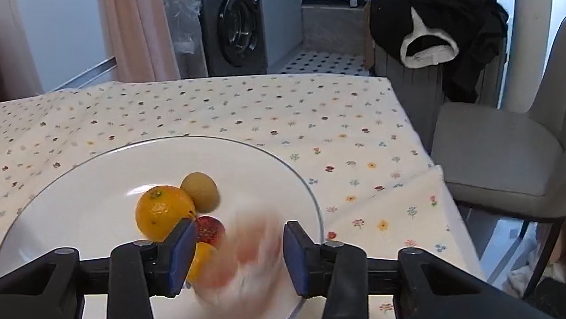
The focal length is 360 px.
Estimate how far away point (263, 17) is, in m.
2.11
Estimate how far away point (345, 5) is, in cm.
248.3
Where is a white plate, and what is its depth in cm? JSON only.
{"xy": [86, 211], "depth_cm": 25.5}
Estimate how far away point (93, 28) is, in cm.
112.5
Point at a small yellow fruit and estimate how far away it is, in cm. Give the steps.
Location: (202, 189)
Endpoints: (189, 173), (214, 208)
Size in pixels = √((214 − 189)² + (208 − 173)²) = 43 px
Physical size ≈ 3.0 cm
Depth = focal length × physical size / size in pixels = 360 × 3.0 / 43 = 25.1 cm
